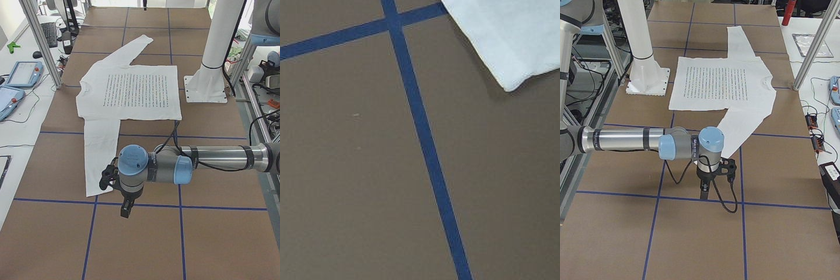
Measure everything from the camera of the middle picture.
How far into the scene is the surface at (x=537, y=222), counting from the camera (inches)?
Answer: Around 14.6 in.
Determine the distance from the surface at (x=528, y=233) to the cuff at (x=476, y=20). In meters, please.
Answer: 0.163 m
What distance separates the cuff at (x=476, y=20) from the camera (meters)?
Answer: About 0.374 m.
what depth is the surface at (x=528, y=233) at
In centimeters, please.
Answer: The camera is 36.9 cm from the surface at (x=528, y=233).
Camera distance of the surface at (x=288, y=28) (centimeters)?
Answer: Depth: 36.1 cm.
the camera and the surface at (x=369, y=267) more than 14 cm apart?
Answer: Yes
